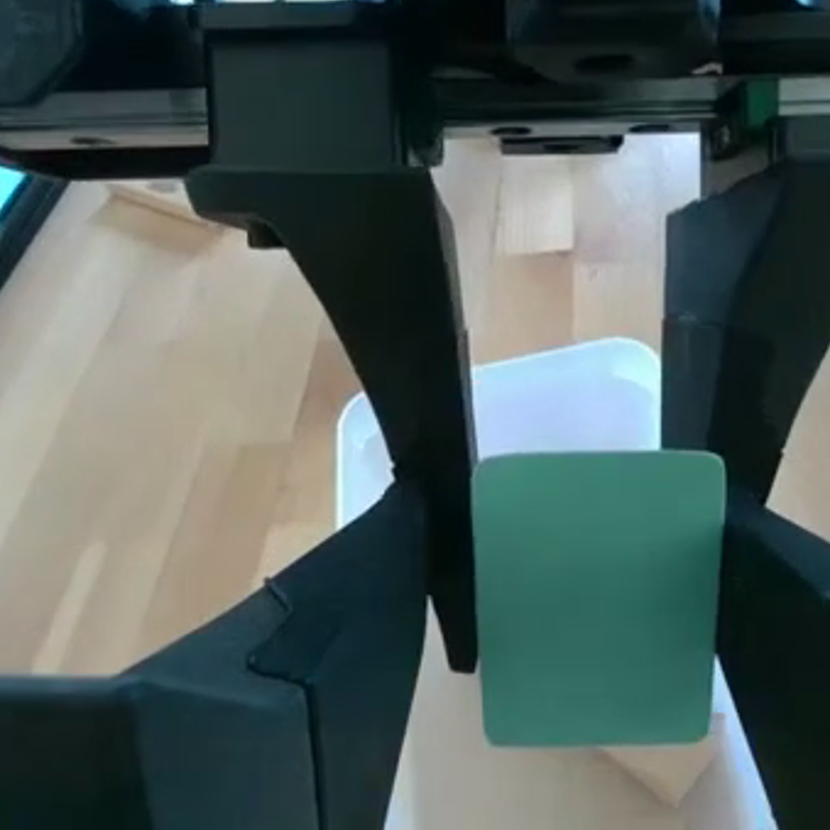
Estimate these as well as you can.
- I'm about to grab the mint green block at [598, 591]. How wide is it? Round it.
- Roughly 3 centimeters.
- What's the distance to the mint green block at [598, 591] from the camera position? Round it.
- The depth is 10 centimeters.
